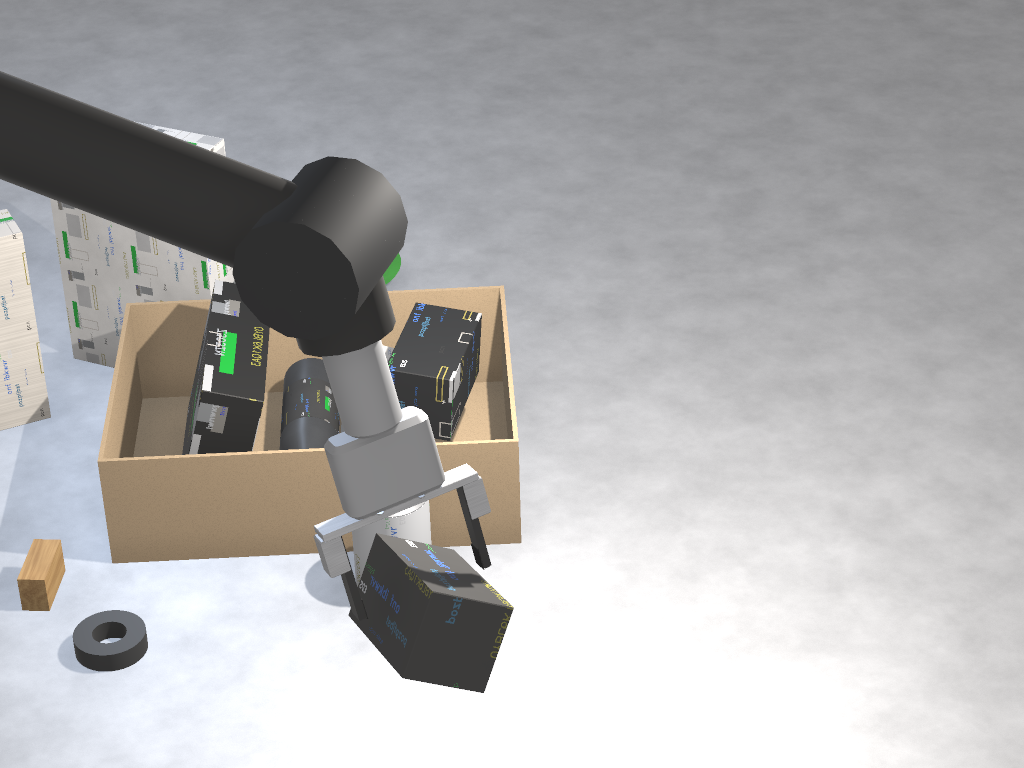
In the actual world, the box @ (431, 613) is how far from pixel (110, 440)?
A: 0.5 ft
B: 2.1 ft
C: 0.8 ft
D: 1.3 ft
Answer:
B
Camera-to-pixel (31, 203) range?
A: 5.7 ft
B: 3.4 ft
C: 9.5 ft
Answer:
C
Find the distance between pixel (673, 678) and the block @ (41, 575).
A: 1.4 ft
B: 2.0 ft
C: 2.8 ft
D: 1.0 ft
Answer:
B
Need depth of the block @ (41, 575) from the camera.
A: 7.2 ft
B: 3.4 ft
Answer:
A
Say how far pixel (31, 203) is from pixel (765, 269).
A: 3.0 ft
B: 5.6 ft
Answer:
A
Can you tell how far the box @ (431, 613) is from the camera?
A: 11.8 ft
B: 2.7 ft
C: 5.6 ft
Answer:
C
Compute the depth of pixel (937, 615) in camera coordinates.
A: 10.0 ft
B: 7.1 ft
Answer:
B
